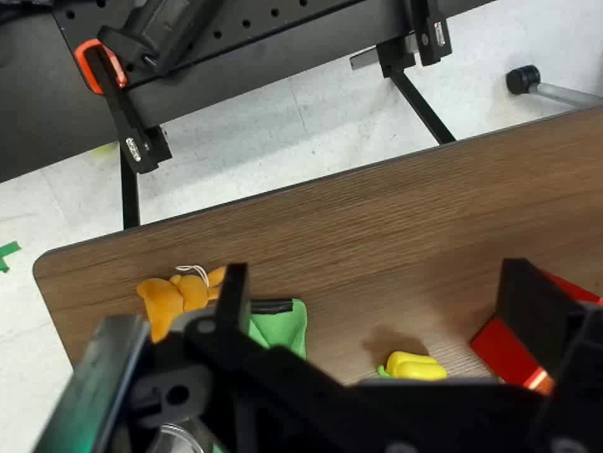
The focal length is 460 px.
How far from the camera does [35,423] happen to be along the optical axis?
49.20 inches

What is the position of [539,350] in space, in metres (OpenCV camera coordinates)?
(0.072, 0.038, 0.140)

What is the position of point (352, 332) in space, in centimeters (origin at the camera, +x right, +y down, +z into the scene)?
(5.5, 11.4, 49.6)

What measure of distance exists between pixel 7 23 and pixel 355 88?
81.1 centimetres

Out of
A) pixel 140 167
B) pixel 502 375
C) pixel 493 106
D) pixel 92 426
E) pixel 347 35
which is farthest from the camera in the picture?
pixel 493 106

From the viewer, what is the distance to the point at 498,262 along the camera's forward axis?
1.649 ft

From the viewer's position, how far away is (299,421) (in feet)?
0.27

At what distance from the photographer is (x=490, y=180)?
18.59 inches

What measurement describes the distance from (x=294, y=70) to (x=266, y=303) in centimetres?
22.4

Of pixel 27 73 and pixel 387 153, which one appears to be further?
pixel 387 153

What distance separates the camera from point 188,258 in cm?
44.4

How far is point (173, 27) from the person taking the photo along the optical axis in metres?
0.37

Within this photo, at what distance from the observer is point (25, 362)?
1203mm

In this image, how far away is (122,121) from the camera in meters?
0.37

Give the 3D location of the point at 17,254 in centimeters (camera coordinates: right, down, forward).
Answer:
(-69.5, 6.8, 112.4)

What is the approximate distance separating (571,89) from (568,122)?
84.3 cm

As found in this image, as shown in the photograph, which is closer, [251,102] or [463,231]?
[463,231]

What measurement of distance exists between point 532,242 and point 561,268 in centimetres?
5.3

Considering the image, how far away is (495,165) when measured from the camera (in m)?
0.47

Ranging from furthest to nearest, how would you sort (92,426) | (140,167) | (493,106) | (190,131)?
1. (493,106)
2. (190,131)
3. (140,167)
4. (92,426)

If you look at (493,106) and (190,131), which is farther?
(493,106)

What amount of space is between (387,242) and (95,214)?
0.88m

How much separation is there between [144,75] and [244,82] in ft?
0.28
